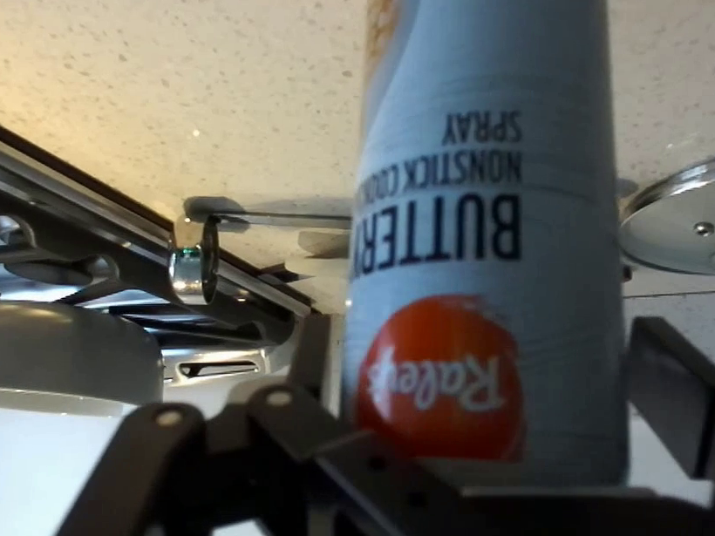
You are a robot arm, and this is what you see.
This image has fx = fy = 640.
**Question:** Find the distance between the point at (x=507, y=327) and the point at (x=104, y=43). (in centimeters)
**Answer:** About 20.0 cm

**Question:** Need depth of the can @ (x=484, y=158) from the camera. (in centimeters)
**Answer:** About 11.7 cm

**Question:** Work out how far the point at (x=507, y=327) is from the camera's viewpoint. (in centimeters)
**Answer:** About 10.9 cm

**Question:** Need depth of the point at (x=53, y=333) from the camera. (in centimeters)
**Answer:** About 43.4 cm

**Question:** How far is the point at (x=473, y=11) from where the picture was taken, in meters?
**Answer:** About 0.125 m

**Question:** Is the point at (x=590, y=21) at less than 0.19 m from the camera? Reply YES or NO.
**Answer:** YES

